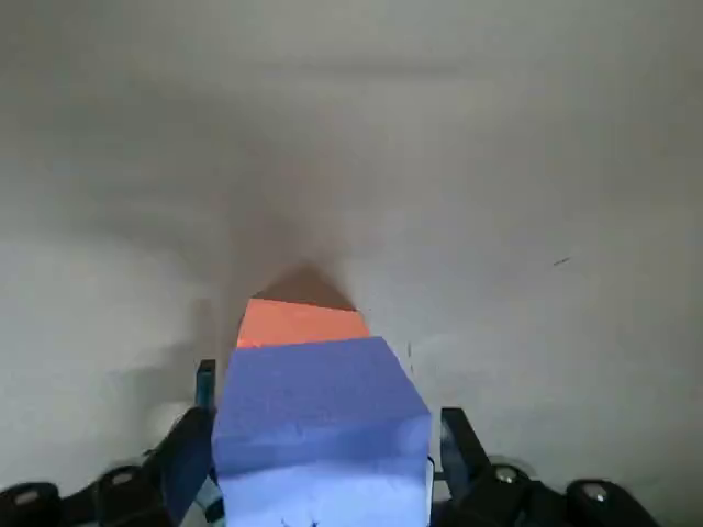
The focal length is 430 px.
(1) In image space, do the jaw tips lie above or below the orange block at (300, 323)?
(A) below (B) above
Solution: A
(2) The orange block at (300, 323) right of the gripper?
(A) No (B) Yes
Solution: A
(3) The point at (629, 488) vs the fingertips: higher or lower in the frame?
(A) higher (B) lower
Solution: B
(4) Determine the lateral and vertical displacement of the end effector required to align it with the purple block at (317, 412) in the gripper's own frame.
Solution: 0.1 cm left / 1.8 cm up
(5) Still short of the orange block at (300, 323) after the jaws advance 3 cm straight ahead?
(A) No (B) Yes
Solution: B
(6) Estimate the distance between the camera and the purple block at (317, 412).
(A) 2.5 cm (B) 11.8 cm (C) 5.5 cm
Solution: B
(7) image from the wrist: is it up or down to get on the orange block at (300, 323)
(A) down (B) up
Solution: B
